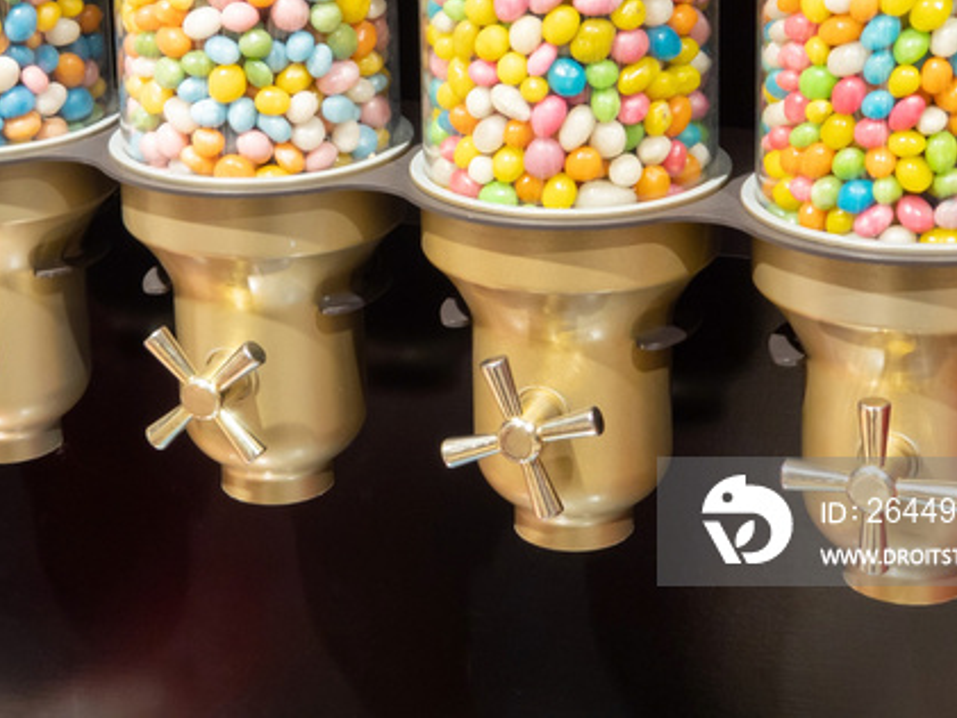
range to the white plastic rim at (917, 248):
1.3 m.
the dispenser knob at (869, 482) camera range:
1.3 m.
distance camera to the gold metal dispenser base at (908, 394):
1.3 m.
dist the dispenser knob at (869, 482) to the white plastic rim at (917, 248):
0.1 m.
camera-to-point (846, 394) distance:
1.3 m.
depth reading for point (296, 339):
1.4 m.
